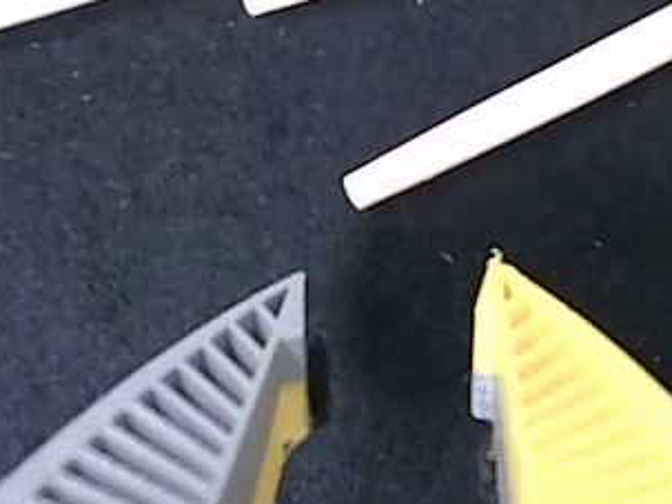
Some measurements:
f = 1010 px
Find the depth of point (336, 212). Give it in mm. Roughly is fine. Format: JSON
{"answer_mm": 129}
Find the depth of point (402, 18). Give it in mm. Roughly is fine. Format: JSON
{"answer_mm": 122}
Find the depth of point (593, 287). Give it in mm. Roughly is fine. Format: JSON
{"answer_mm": 125}
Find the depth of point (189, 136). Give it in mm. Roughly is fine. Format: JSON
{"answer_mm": 130}
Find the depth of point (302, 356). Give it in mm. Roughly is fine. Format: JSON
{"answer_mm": 114}
